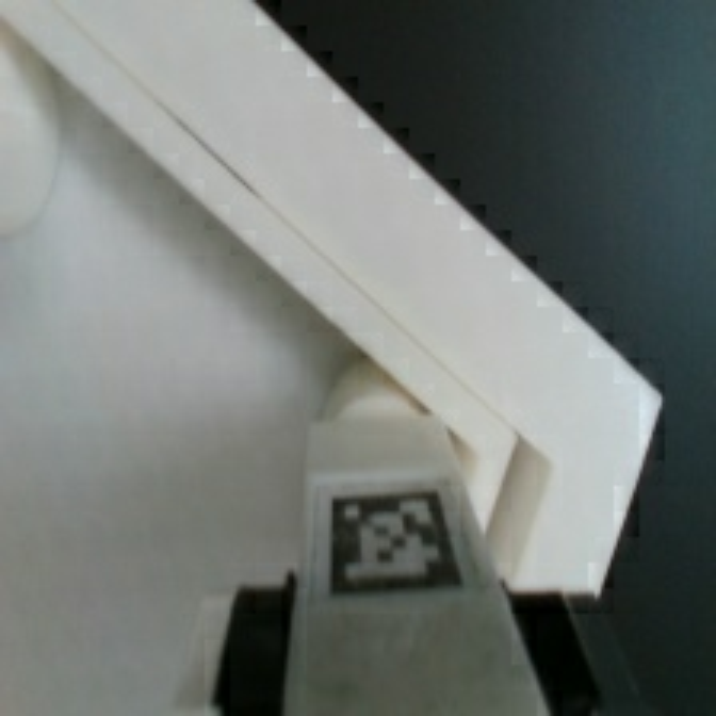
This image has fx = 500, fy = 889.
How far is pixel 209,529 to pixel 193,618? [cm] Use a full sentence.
The estimated distance from pixel 193,618 to pixel 209,529 is 1.6 centimeters.
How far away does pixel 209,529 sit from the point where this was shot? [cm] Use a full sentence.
In this image, the depth of pixel 209,529 is roughly 14.8 centimeters.
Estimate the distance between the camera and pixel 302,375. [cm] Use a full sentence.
Seen from the camera, pixel 302,375 lies at a depth of 14.3 centimeters.
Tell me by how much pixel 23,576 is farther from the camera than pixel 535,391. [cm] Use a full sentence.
Relative to the camera, pixel 23,576 is deeper than pixel 535,391 by 2.9 centimeters.
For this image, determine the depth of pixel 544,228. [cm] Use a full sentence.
The camera is separated from pixel 544,228 by 14.3 centimeters.
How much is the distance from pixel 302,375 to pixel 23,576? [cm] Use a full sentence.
The estimated distance from pixel 23,576 to pixel 302,375 is 9.0 centimeters.
